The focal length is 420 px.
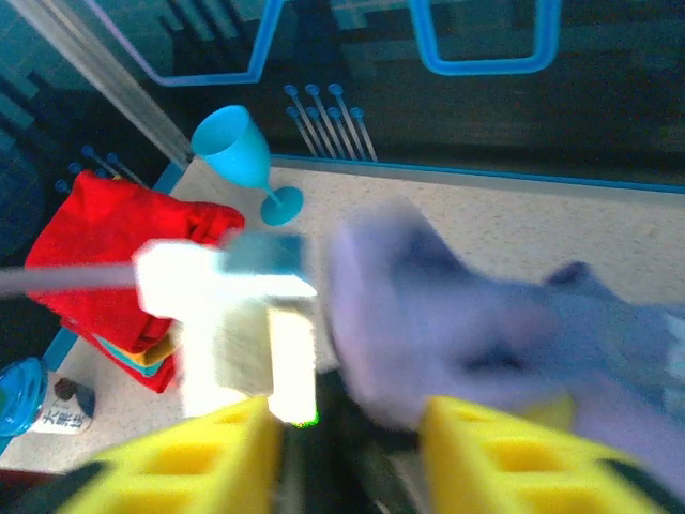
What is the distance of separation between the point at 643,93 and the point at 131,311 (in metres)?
0.578

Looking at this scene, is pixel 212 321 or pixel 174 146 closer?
pixel 212 321

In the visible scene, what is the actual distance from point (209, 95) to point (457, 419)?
701mm

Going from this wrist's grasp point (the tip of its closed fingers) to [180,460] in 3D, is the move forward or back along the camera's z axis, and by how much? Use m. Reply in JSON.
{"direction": "back", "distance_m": 0.020}

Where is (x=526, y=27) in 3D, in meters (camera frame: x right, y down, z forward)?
(0.168, -0.216, 0.382)

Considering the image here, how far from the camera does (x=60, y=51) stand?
64.3 centimetres

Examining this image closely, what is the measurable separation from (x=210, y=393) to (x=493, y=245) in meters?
0.448

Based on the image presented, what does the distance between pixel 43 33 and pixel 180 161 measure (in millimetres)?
288

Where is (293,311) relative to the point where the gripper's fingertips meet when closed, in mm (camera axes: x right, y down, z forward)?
(-13, -23, 8)

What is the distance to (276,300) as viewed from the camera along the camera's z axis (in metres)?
0.100

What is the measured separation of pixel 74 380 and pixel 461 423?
71.9 cm

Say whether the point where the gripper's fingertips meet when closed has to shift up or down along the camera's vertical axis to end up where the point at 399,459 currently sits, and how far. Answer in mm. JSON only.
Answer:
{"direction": "down", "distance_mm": 21}

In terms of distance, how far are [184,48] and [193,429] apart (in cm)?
64.9

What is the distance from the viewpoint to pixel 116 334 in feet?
1.550

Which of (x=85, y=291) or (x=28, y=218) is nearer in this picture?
(x=85, y=291)

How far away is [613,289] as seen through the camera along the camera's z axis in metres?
0.425

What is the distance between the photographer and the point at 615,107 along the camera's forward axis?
415 millimetres

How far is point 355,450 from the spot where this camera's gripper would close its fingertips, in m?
0.038

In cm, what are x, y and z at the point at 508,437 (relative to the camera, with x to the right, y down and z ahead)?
(2.8, 3.0, 7.1)

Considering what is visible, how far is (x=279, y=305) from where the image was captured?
100mm

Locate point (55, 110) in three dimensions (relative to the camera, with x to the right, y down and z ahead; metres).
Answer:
(-0.456, -0.237, 0.653)

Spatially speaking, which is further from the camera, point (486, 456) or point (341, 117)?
point (341, 117)

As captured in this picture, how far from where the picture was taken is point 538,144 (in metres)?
0.493

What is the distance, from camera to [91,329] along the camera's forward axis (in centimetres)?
48.9

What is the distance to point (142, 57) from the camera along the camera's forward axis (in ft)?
2.124

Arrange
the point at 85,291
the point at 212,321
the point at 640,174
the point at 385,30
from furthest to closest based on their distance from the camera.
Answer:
the point at 85,291, the point at 640,174, the point at 385,30, the point at 212,321

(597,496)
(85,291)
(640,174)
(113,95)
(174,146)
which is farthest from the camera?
(174,146)
